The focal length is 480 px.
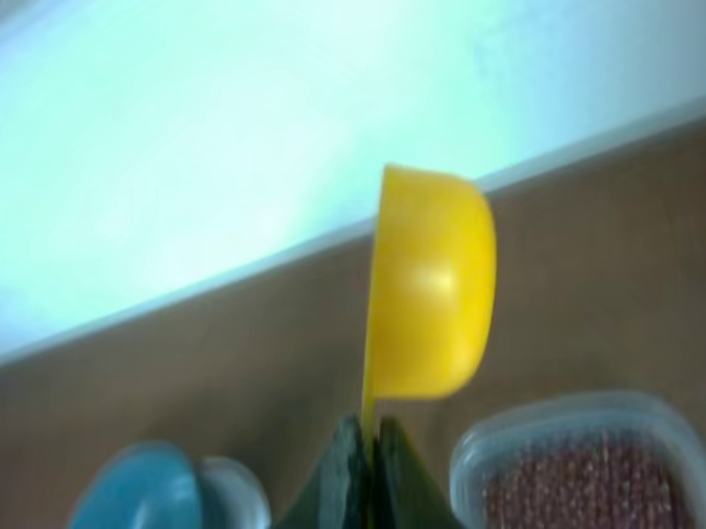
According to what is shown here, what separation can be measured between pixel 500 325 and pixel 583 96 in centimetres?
24.3

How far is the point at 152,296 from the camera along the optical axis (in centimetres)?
71.9

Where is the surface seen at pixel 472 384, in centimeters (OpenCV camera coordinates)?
(11.1, 11.0, 43.4)

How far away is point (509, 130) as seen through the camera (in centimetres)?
49.4

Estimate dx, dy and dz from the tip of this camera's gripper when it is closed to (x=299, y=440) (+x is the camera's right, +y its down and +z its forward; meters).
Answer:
(-0.058, 0.145, 0.396)

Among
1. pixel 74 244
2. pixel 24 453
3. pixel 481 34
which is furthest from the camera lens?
pixel 24 453

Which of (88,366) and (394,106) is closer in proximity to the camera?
(394,106)

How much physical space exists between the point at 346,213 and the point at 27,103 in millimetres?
335

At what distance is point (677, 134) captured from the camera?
45.9 centimetres

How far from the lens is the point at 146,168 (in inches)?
20.35

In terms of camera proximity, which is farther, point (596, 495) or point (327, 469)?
point (596, 495)

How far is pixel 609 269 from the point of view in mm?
426

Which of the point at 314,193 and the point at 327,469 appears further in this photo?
the point at 314,193

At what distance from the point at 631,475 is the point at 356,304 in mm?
311

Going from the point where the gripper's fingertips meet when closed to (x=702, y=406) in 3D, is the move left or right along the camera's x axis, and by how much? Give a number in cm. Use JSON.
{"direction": "right", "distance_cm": 25.7}

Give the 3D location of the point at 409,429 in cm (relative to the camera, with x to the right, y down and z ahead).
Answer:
(5.3, 15.4, 44.1)

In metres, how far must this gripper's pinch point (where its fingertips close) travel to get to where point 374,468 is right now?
0.017

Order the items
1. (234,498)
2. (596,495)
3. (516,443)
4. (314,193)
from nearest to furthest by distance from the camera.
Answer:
(596,495), (516,443), (234,498), (314,193)

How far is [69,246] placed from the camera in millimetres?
617

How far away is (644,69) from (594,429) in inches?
13.41

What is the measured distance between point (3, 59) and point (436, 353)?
485mm

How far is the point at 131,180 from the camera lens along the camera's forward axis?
1.738 ft

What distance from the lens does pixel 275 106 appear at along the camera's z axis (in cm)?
46.0

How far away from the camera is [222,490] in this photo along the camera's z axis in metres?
0.442

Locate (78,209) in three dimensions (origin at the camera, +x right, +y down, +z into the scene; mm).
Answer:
(-316, -64, 563)

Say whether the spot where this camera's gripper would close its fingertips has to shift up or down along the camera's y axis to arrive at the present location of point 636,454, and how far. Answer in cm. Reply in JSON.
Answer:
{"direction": "down", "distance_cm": 9.6}

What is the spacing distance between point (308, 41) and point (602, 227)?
0.322 metres
